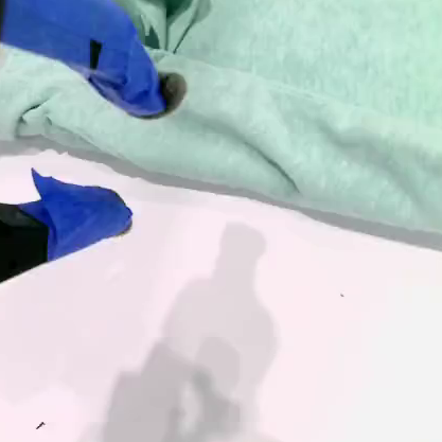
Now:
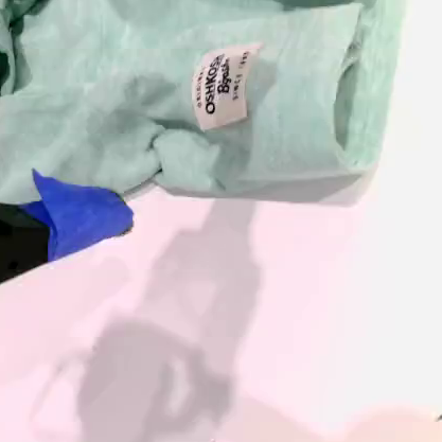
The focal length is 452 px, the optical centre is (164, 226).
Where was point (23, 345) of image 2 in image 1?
[262, 331]
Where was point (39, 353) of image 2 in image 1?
[289, 342]
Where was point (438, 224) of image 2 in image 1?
out of view
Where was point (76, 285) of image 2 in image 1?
[338, 259]
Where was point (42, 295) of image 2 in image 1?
[284, 271]
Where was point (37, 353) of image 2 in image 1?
[285, 342]
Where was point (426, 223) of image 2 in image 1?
out of view
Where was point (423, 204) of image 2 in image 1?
out of view
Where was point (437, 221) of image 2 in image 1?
out of view
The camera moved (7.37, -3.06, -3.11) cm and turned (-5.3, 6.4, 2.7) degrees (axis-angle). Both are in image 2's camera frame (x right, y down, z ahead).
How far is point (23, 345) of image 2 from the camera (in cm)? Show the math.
Same point in image 1: (262, 331)
Lens distortion: too large to triangulate
Estimated depth ~ 18.7 cm
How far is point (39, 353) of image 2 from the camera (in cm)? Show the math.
Same point in image 1: (289, 342)
Lens distortion: too large to triangulate
Estimated depth ~ 18.3 cm
